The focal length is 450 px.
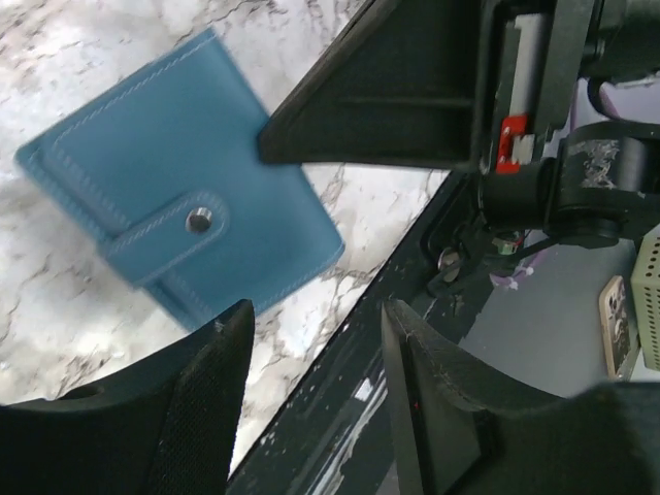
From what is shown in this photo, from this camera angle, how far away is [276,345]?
0.282m

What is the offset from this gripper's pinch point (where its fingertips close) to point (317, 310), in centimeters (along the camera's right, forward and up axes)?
(-0.4, 15.2, -2.2)

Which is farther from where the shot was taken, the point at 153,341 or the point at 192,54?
the point at 153,341

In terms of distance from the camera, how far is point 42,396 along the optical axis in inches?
7.92

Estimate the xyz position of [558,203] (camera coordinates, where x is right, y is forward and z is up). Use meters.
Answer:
(0.168, 0.324, 0.032)

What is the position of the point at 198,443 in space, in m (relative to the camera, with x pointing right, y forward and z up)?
(-0.026, 0.087, -0.039)

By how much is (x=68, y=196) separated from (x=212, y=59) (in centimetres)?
6.9

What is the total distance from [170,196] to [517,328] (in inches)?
16.54

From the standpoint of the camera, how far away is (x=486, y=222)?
40.4cm

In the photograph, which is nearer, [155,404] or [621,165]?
[155,404]

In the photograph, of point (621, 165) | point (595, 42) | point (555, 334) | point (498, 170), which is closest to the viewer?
point (595, 42)

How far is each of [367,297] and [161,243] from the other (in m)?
0.191

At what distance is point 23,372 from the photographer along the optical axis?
7.72 inches

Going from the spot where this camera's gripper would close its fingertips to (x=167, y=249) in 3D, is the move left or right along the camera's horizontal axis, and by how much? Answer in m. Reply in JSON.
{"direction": "left", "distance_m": 0.057}

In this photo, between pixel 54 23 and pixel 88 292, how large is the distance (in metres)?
0.120

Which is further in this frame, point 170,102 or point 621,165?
point 621,165

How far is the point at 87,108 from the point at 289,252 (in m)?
0.089

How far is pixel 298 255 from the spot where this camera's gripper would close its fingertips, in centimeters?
4.6

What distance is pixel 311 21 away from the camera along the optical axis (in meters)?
0.286

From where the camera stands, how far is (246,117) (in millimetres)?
165

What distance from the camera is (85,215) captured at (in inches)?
6.29

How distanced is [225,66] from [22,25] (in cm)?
10.3

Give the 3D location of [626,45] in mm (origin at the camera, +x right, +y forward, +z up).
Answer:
(89, 131, 60)

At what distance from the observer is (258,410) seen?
275mm

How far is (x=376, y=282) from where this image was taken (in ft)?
1.111

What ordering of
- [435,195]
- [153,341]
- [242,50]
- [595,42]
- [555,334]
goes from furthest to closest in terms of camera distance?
1. [555,334]
2. [435,195]
3. [242,50]
4. [153,341]
5. [595,42]

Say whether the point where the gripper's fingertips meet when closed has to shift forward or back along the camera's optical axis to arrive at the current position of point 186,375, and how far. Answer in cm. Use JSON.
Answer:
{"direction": "back", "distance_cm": 6.6}
